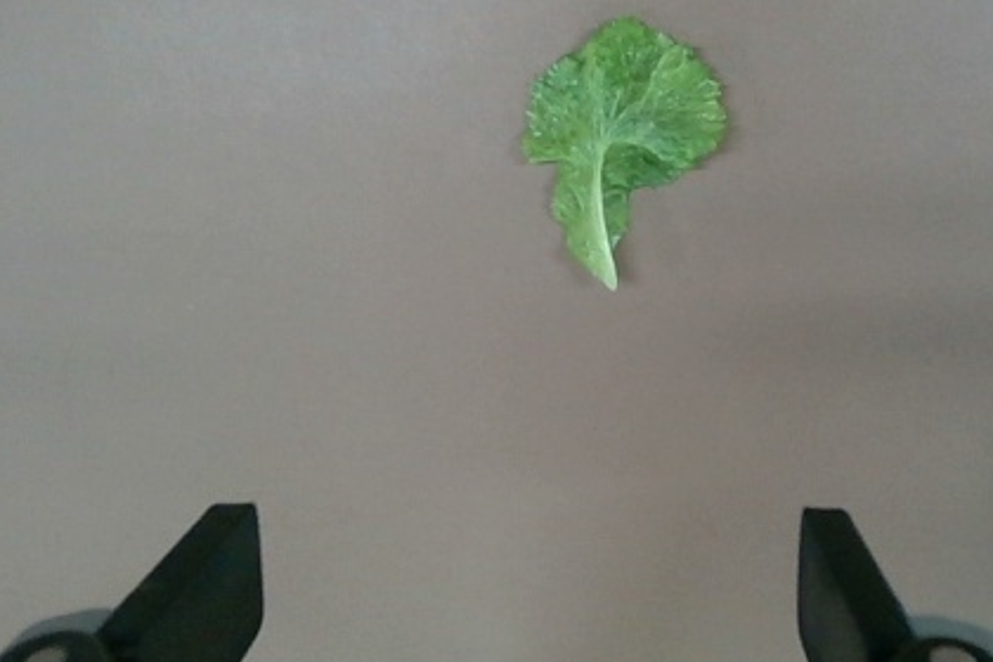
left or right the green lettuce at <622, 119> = right
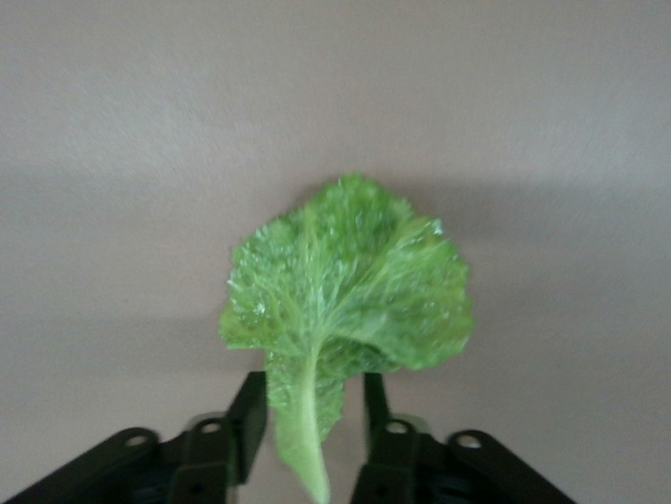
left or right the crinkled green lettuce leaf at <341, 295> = right
